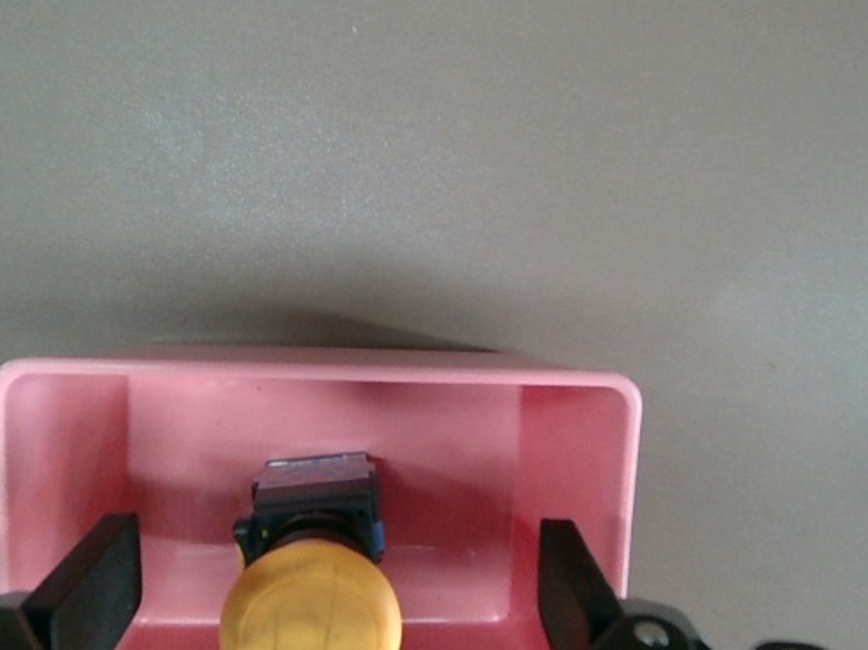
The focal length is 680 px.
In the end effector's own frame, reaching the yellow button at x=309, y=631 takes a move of 0.006 m to the left, 0.008 m down and 0.026 m back.
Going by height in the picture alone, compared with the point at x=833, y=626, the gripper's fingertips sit higher.
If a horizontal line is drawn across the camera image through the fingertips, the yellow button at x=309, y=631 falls below it.
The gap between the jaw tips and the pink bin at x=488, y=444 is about 0.074 m.
